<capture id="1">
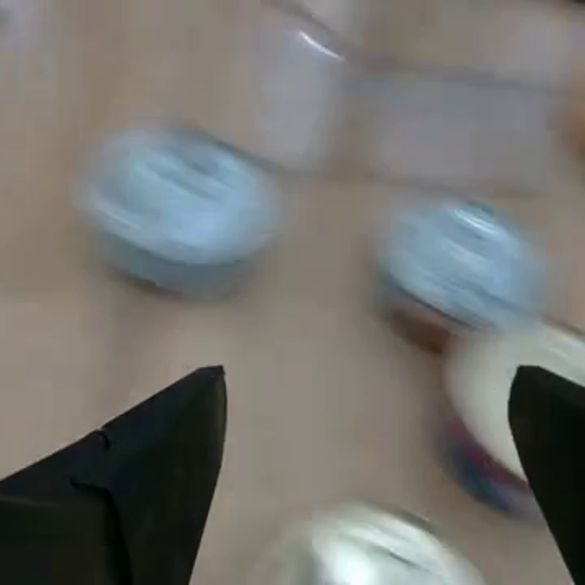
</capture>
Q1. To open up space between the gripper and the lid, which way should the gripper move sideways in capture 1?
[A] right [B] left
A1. [A] right

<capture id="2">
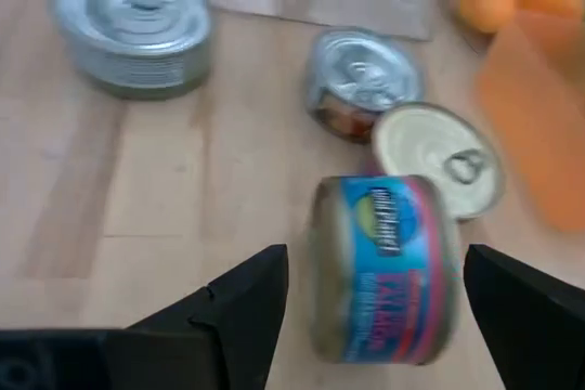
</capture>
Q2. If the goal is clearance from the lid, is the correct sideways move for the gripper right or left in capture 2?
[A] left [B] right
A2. [A] left

